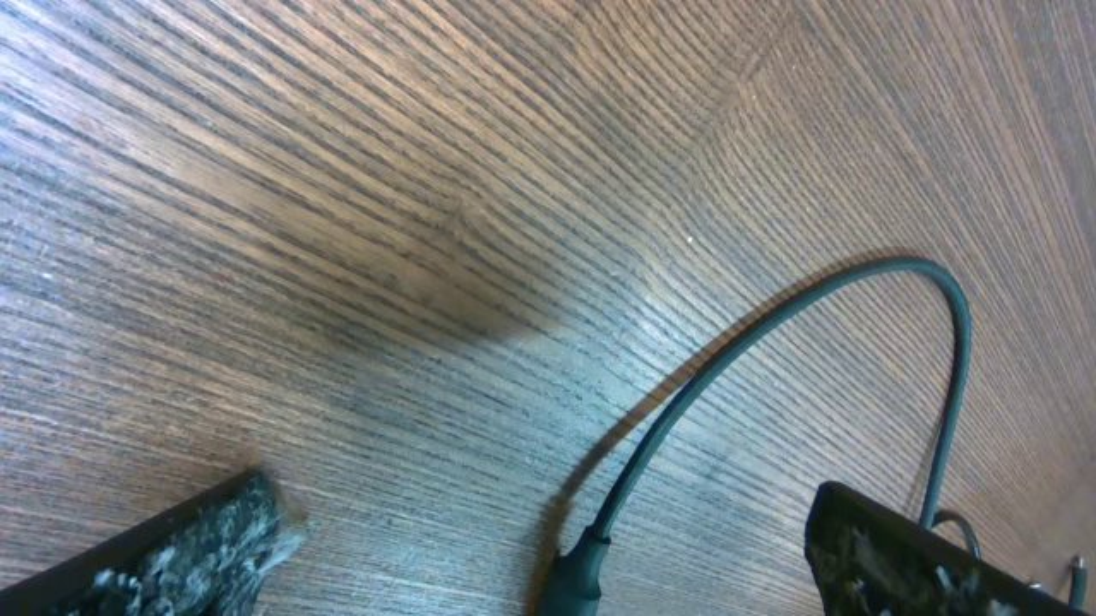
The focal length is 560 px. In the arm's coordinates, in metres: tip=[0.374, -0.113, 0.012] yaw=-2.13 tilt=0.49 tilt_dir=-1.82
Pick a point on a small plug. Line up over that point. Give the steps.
Small plug: at (572, 589)
Going straight down, the gripper lands at: (488, 435)
Offset right in the image ~ 0.018 m
Offset up in the image ~ -0.043 m
Image right, in the arm's axes = (cos(yaw), sin(yaw)) = (cos(-2.13), sin(-2.13)) = (-0.531, -0.848)
Image up, in the arm's axes = (-sin(yaw), cos(yaw)) = (0.848, -0.531)
Move = offset right * image right + offset up * image up = 0.018 * (-0.531, -0.848) + (-0.043) * (0.848, -0.531) = (-0.046, 0.008) m
New position = tip + move = (0.374, -0.113) + (-0.046, 0.008) = (0.328, -0.105) m
Length of the move = sqrt((-0.046)**2 + 0.008**2) = 0.047 m
Lined up already (within 0.02 m)? 0.047 >= 0.02, so no
